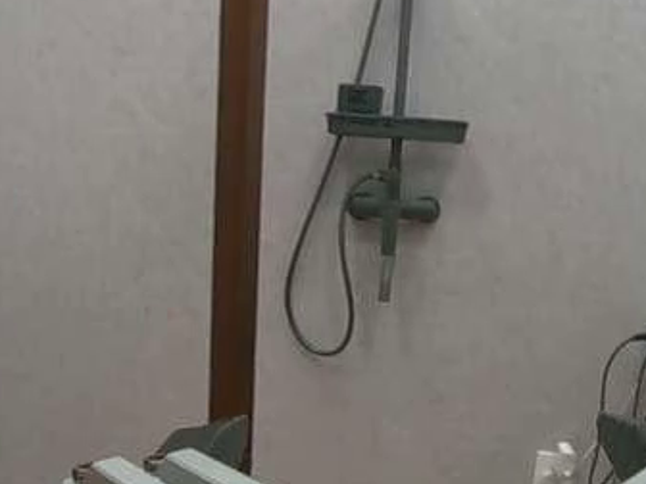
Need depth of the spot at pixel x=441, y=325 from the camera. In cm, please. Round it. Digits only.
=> 163
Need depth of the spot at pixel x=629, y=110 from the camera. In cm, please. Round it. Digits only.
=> 154
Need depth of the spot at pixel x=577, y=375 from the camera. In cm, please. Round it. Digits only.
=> 160
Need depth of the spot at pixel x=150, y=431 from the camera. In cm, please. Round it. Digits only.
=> 175
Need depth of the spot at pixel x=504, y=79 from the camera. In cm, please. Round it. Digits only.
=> 157
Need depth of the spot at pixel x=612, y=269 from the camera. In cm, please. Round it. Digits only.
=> 157
